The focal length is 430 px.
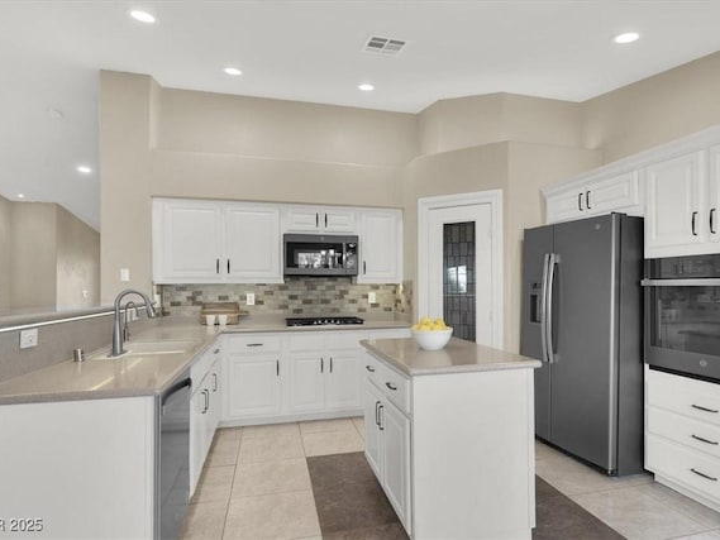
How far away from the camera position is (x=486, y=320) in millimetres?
3978

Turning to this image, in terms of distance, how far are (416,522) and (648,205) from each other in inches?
93.9

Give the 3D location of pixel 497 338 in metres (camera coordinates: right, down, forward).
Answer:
(1.26, 0.62, 3.90)

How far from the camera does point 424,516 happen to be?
201 cm

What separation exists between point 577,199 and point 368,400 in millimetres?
2284

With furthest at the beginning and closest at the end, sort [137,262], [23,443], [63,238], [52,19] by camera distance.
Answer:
1. [63,238]
2. [137,262]
3. [52,19]
4. [23,443]

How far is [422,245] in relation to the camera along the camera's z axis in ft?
14.1

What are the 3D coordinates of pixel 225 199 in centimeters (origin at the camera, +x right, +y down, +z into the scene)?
(-127, -68, 419)

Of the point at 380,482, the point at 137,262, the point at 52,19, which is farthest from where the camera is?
the point at 137,262

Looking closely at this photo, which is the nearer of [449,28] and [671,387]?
[671,387]

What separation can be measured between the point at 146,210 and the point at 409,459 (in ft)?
10.6

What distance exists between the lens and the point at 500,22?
3.04 m

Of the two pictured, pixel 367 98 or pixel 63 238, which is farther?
pixel 63 238

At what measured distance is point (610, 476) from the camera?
9.18ft

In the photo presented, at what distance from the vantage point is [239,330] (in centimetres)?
389

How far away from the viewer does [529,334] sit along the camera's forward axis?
11.8 ft

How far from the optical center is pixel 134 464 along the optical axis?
5.74 feet

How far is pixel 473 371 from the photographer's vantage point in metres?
2.06

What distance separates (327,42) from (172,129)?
1864 millimetres

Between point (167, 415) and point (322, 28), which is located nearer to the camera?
point (167, 415)

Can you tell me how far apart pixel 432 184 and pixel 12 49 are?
12.0 feet

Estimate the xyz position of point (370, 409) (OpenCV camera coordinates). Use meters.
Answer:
(0.07, 0.91, 2.83)

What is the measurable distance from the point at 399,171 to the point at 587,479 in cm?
320
